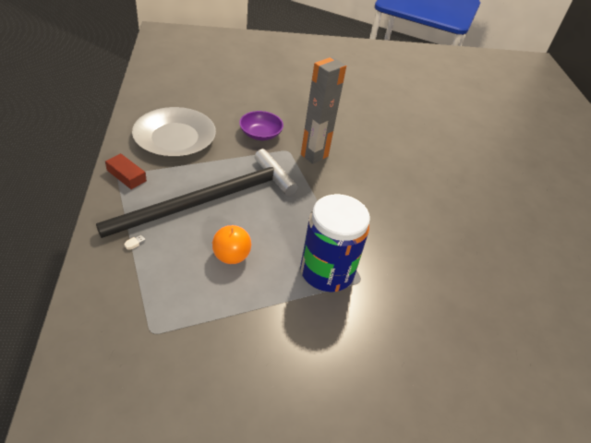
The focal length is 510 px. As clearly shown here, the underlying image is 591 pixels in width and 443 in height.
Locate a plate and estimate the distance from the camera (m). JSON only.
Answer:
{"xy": [174, 131], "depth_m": 1.009}

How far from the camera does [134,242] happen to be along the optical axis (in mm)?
795

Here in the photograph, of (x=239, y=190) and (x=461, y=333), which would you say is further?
(x=239, y=190)

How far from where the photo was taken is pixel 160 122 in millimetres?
1019

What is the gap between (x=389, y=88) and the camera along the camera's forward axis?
1226 mm

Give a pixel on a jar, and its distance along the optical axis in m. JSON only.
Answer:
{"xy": [334, 242], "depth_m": 0.697}

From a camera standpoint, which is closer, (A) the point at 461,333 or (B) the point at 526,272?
(A) the point at 461,333

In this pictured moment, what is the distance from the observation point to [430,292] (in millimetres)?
804

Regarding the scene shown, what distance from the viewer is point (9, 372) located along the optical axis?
141.6cm

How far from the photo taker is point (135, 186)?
2.917 ft

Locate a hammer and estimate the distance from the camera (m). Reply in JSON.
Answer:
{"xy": [202, 196], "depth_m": 0.864}

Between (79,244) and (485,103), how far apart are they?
95.8 centimetres

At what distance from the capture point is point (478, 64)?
4.479 ft

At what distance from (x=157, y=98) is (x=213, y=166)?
254 millimetres

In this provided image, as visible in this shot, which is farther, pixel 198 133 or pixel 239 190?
pixel 198 133

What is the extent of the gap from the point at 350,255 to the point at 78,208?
145.3 cm

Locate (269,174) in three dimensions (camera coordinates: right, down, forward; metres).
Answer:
(-0.048, -0.085, 0.923)

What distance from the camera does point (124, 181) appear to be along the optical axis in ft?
2.908

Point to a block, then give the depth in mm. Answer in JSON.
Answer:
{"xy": [126, 171], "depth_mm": 883}

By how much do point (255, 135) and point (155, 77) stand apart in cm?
31.8

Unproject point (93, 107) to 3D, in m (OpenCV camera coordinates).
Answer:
(-0.916, -0.517, 2.307)
